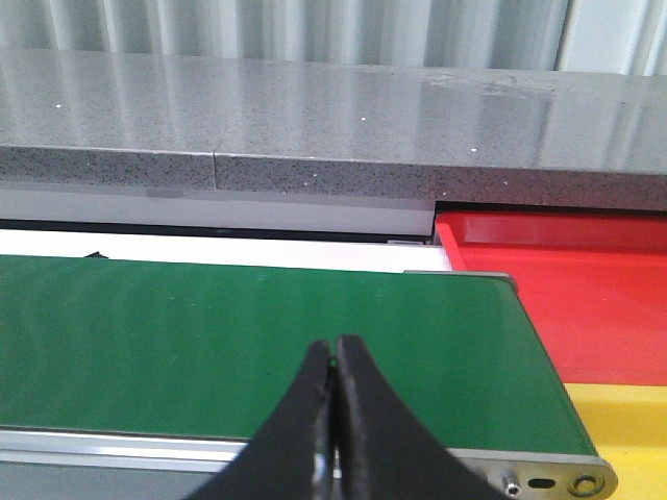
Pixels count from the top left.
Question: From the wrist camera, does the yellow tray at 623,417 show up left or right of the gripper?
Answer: right

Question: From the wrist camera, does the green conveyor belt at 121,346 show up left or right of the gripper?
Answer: left

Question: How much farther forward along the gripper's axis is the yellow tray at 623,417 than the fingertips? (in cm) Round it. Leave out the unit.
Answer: 16

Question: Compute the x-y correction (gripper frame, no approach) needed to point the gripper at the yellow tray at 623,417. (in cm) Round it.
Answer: right by 17 and down by 14

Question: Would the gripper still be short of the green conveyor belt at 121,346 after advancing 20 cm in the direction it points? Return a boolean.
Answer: False

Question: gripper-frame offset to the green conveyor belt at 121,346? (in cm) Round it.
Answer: left by 12, down by 8 and forward by 15

